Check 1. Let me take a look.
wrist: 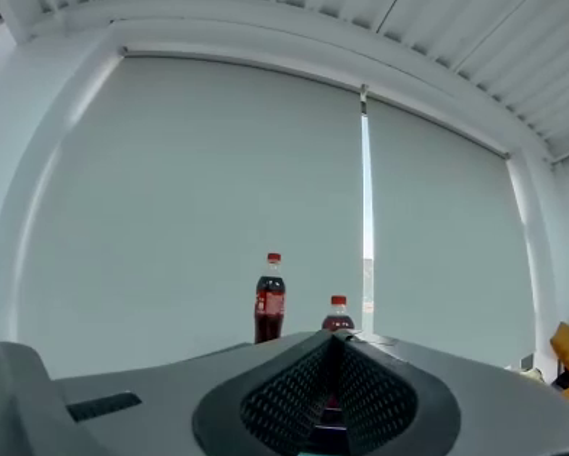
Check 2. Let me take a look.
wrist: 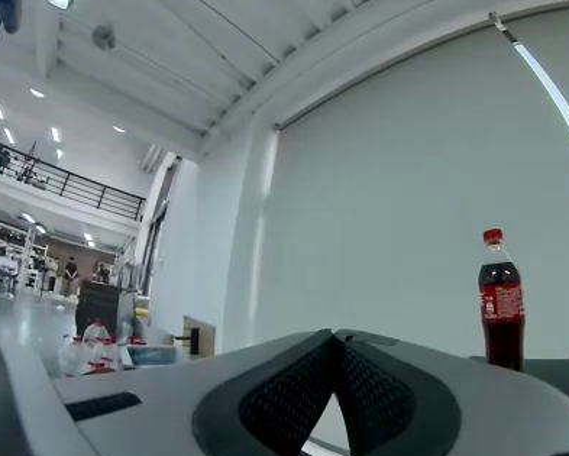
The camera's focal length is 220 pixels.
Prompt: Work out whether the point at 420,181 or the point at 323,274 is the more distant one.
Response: The point at 323,274.

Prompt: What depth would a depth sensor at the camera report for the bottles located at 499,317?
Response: 0.17 m.

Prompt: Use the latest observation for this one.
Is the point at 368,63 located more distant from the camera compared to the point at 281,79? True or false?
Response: False.

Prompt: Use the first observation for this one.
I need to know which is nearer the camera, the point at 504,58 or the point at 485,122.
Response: The point at 504,58.

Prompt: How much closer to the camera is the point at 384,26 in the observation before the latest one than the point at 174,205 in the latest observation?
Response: 1.86 m.

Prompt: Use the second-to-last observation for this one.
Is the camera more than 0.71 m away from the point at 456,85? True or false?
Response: True.

